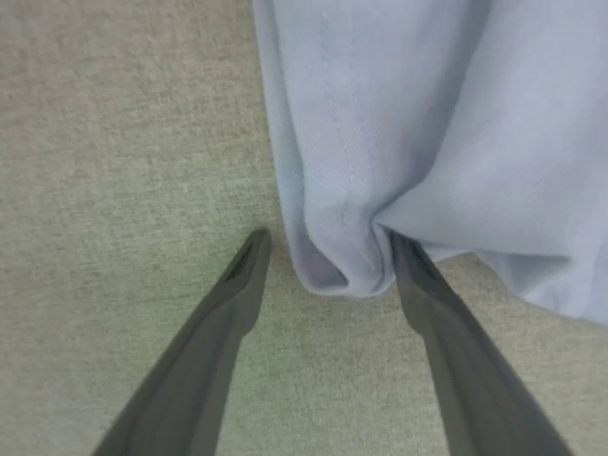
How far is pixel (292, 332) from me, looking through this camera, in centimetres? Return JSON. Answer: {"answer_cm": 10.5}
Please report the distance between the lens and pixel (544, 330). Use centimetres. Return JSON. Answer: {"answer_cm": 10.0}
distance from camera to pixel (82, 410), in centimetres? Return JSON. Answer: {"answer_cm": 12.1}
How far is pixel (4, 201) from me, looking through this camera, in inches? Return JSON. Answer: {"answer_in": 3.8}
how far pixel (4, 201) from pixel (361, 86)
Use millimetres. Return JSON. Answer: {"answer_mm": 113}
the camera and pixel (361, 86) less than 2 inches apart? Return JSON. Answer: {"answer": false}
